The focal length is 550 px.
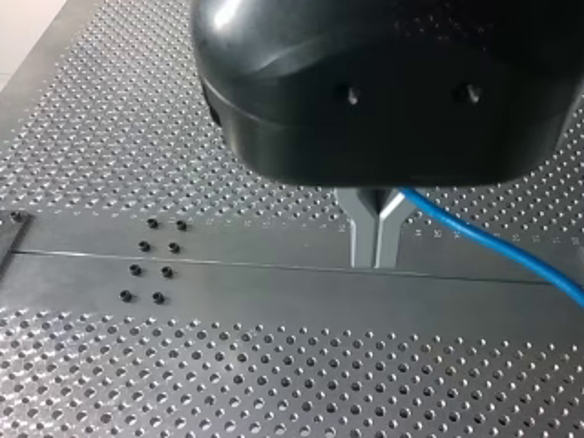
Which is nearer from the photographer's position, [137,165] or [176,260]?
[176,260]

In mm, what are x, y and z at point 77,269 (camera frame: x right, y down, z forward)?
(-207, 49, 555)

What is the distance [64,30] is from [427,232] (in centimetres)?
61.9

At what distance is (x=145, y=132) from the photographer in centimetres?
69.0

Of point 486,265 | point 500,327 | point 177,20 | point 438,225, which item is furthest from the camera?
point 177,20

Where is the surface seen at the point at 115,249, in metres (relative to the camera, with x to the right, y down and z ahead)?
(-0.175, 0.030, 0.570)

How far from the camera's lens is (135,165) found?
65.1 cm

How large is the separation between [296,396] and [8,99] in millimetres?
548

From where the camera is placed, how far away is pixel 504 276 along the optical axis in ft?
1.73

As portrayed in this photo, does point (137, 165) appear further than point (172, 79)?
No

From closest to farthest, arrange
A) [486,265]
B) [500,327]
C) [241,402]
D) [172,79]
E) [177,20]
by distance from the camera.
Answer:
[241,402] < [500,327] < [486,265] < [172,79] < [177,20]

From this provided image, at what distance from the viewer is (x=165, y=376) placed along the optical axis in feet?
1.56

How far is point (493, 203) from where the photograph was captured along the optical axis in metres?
0.59

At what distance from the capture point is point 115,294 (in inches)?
21.00

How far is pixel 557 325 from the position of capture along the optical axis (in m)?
0.49

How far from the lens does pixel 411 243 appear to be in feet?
1.83

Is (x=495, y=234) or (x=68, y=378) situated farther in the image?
(x=495, y=234)

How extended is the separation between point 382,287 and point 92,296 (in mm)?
273

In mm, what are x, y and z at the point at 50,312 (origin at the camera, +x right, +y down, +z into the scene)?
(-220, 86, 523)

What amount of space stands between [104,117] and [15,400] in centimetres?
36.5

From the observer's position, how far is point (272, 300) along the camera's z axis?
52.1cm

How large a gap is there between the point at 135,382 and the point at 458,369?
10.78 inches

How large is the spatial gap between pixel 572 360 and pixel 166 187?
443 mm
